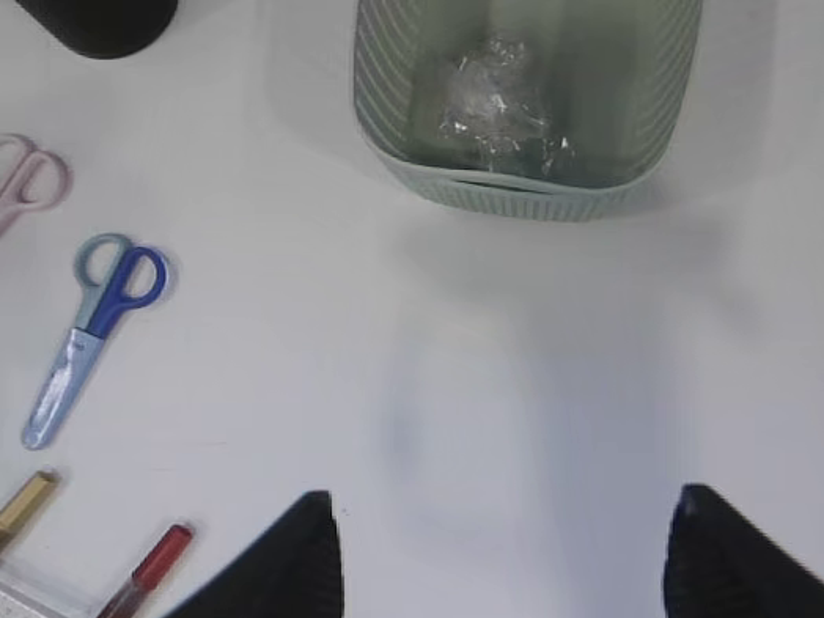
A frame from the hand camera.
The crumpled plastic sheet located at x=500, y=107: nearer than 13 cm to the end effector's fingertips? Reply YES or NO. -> NO.
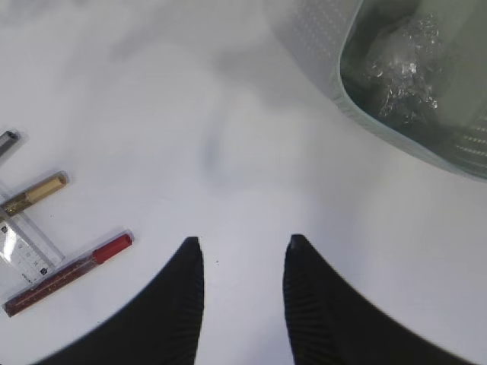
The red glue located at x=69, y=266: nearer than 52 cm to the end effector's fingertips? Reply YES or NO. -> YES.
